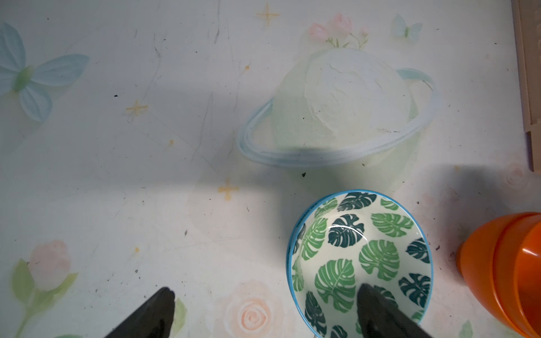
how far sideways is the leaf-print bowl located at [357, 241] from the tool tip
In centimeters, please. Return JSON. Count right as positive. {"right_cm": 10.0}
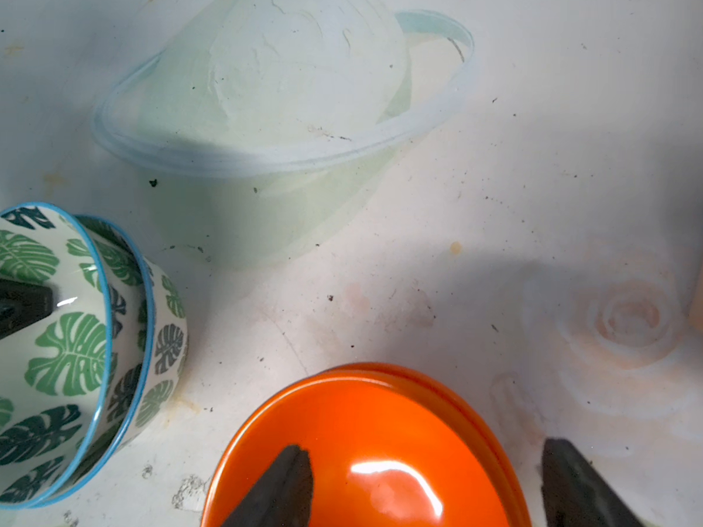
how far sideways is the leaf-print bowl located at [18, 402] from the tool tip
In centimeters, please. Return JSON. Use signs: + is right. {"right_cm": -20.2}
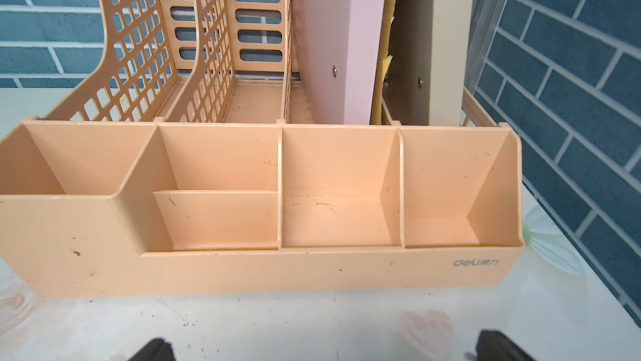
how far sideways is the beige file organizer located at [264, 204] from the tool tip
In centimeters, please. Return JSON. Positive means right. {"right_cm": -3.6}
